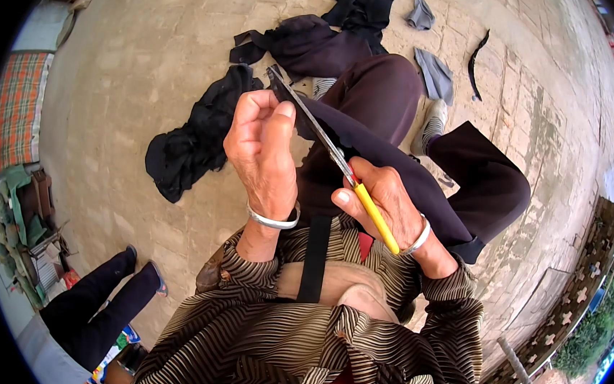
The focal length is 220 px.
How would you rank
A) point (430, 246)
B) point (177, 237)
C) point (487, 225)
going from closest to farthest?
point (430, 246) → point (487, 225) → point (177, 237)

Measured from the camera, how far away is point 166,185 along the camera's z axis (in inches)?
30.50

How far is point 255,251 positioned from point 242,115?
0.479 ft

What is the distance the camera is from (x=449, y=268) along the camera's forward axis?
0.779ft

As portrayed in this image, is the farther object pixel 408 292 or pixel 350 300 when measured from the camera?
pixel 408 292

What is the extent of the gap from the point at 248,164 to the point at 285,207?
5.2 cm

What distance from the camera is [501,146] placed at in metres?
0.661

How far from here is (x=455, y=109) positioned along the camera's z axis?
0.661 meters

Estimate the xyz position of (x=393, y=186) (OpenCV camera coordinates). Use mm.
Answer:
(86, -6, 210)

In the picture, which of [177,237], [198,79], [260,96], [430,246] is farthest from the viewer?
[177,237]

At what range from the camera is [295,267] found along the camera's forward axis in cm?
33.1

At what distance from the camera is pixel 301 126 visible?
18.8cm

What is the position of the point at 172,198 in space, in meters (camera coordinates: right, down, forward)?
(-0.560, 0.026, 0.799)

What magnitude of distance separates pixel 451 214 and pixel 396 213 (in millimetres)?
174

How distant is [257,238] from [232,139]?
104 millimetres

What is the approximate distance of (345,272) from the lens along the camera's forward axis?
1.000ft

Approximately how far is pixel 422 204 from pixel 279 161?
0.728ft

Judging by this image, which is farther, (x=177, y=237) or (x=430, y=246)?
(x=177, y=237)

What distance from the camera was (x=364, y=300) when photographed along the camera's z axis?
286mm

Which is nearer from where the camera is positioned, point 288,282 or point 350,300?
point 350,300

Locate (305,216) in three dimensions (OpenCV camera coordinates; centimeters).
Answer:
(-0.2, 3.9, 35.0)

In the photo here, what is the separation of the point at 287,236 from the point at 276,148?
0.720 ft

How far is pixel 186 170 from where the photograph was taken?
0.771 meters
